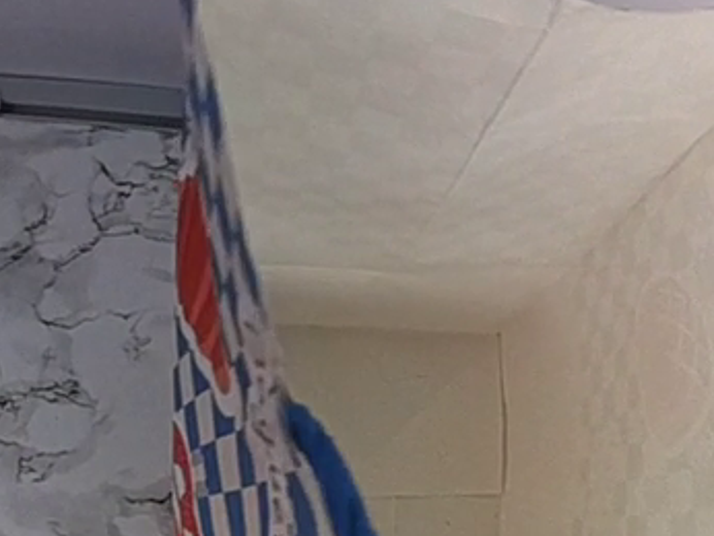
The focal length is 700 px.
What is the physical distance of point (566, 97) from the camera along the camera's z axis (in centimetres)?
17.1

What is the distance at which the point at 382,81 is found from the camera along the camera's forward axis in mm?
169

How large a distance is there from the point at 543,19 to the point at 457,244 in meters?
0.127

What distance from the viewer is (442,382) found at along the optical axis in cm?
36.5

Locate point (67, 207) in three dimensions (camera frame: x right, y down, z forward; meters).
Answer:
(-0.170, -0.036, 0.383)

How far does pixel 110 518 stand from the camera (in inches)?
12.85

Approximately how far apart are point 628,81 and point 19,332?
1.080ft

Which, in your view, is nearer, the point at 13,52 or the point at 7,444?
the point at 7,444

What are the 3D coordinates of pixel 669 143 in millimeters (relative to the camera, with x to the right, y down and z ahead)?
(92, -36, 189)

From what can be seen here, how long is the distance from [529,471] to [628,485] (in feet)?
0.295

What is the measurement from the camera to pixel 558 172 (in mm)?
207

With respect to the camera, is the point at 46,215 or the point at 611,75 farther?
the point at 46,215

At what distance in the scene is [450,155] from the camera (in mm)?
201

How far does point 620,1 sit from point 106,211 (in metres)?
0.306

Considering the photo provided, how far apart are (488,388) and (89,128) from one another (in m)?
0.281

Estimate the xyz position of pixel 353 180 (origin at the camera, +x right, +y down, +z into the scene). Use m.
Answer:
(-0.001, -0.028, 0.219)

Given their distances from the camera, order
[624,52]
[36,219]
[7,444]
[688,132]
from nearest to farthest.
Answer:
[624,52], [688,132], [7,444], [36,219]

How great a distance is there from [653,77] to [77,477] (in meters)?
0.319

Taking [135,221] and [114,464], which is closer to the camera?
[114,464]

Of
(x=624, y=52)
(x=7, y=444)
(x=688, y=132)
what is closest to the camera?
(x=624, y=52)

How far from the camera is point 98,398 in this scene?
347 millimetres

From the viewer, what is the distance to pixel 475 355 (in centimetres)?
36.9

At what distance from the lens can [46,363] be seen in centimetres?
35.0
